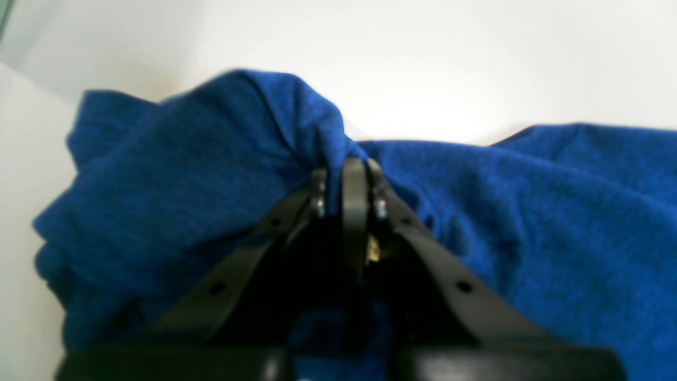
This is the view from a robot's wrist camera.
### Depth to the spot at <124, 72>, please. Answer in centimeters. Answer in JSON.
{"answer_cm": 15.4}

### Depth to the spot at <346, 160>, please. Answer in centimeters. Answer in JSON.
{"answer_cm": 11.4}

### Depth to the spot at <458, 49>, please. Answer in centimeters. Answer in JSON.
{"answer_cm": 13.5}

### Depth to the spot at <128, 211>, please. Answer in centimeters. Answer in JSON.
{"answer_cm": 12.2}

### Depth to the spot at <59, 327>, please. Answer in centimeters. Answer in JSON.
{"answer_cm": 14.9}

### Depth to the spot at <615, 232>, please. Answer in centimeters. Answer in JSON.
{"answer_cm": 11.1}

